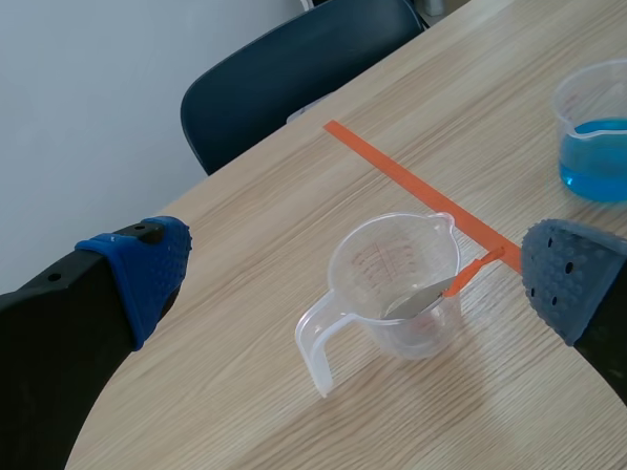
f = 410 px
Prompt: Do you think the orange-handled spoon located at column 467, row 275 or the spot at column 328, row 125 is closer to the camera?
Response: the orange-handled spoon located at column 467, row 275

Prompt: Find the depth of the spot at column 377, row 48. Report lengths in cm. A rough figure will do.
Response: 69 centimeters

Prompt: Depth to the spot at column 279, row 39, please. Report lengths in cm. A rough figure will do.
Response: 69 centimeters

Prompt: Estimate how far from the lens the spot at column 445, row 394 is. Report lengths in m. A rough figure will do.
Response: 0.30 meters

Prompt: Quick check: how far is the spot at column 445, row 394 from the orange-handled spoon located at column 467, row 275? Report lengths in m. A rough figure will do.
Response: 0.17 meters

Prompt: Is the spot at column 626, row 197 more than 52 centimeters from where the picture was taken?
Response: no

